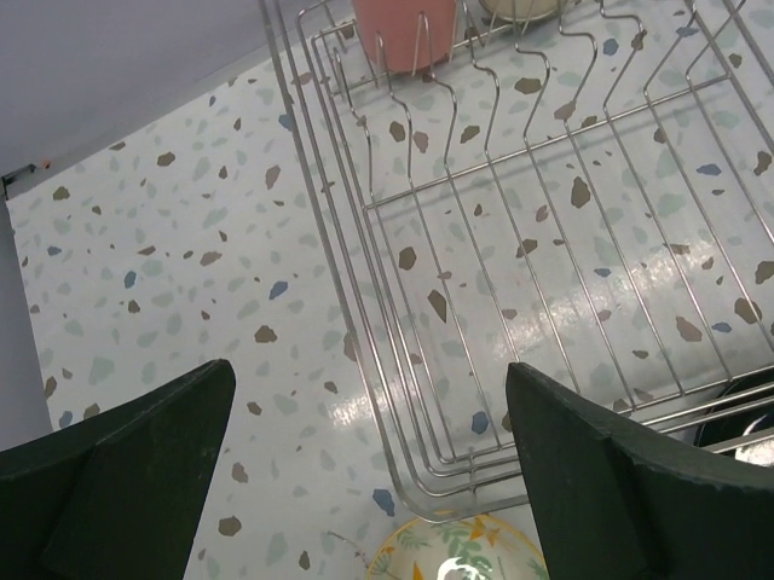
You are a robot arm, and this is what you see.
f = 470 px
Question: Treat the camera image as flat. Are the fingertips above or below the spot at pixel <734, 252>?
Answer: The fingertips appear below the spot at pixel <734, 252> in the camera image.

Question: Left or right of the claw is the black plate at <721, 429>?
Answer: Right for the black plate at <721, 429>.

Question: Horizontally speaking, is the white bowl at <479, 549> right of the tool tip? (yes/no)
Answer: yes

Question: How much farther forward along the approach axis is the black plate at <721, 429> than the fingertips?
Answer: Roughly 50 millimeters.

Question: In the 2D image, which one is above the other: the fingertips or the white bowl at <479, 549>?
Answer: In the 2D image, the fingertips are above the white bowl at <479, 549>.

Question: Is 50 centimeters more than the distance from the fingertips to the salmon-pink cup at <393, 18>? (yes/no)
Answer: yes

